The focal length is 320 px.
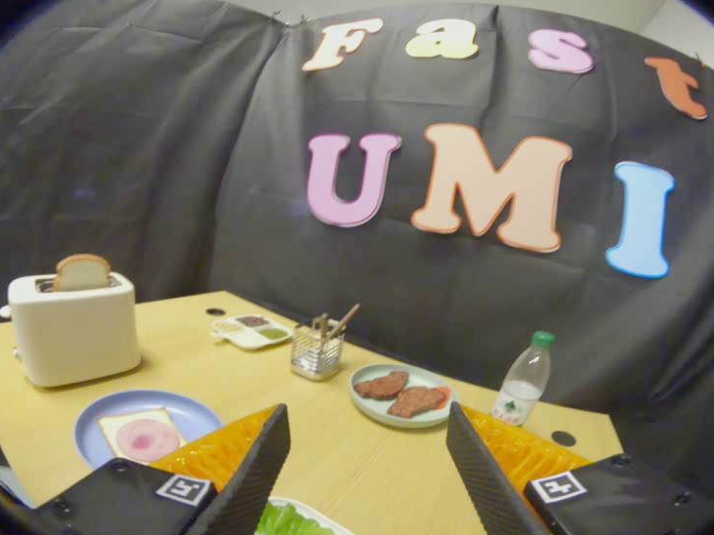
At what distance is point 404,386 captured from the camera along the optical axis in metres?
0.575

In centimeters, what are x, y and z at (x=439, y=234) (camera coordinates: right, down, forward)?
(19.8, -9.3, 76.0)

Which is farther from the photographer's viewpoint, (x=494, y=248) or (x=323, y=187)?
(x=323, y=187)

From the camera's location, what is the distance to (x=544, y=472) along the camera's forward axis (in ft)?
0.221

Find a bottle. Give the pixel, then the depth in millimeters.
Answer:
(524, 380), 372 millimeters

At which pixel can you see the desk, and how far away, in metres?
(370, 479), 0.321 metres

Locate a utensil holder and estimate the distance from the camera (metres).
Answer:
[316, 350], 0.568 metres

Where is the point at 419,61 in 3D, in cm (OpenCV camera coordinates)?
(16.8, -70.3, 74.7)

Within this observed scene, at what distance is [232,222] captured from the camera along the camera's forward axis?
1095mm

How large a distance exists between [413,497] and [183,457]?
351 millimetres

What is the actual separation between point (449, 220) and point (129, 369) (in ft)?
2.561

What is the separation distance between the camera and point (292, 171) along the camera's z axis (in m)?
0.973

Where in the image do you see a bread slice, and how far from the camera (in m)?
[141, 433], 0.272 m

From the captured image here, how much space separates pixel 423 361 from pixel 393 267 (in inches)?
11.63

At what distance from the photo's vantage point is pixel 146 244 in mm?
867

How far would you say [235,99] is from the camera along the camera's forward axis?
987mm

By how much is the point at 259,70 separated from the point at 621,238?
54.13 inches

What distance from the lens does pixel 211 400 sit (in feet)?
1.413

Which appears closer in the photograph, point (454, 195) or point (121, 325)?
point (121, 325)

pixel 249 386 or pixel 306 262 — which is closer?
pixel 249 386

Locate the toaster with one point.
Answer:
(74,328)

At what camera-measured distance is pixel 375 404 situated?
0.506 metres

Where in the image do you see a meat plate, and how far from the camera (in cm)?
(401, 394), 52.3 cm
